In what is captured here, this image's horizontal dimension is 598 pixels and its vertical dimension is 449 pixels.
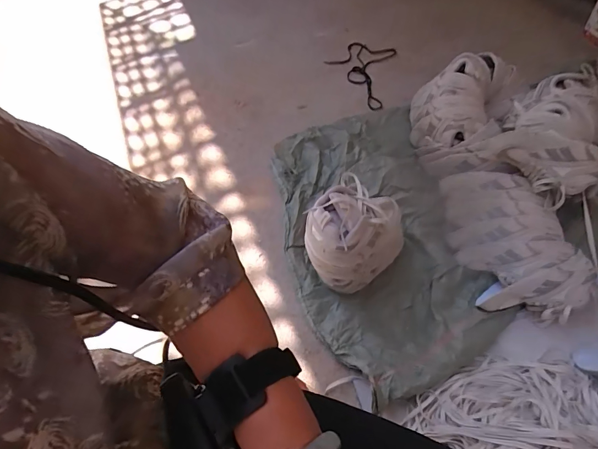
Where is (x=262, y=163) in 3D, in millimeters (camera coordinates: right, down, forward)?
(-104, -173, 1120)

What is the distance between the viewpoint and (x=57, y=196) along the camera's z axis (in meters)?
0.201

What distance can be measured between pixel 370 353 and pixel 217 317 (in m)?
0.540

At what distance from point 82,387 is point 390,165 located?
84.8 cm

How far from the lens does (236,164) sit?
1175 millimetres

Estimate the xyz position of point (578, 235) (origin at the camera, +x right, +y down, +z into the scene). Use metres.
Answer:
(0.610, 0.026, 0.810)

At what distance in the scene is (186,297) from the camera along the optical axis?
251 millimetres

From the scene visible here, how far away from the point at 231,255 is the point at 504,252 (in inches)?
24.51

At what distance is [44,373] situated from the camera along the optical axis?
17.6 cm

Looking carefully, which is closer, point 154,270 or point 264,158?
point 154,270

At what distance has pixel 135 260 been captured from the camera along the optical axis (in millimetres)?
242

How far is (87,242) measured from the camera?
219 mm

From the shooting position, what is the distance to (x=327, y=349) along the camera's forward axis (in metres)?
0.738

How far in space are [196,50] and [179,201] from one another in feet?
4.745

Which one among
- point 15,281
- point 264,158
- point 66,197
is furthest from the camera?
point 264,158

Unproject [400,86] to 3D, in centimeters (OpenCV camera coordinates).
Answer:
(32.5, -43.2, 123.4)

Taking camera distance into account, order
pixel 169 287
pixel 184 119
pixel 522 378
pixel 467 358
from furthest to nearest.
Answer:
pixel 184 119 > pixel 467 358 > pixel 522 378 > pixel 169 287

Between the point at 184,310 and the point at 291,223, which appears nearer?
the point at 184,310

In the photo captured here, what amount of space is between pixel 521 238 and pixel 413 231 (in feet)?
0.710

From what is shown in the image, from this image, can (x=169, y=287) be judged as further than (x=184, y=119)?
No

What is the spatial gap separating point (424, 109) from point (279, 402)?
0.922 metres

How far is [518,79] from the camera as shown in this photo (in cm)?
132.0

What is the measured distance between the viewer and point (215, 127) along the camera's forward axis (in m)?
1.269
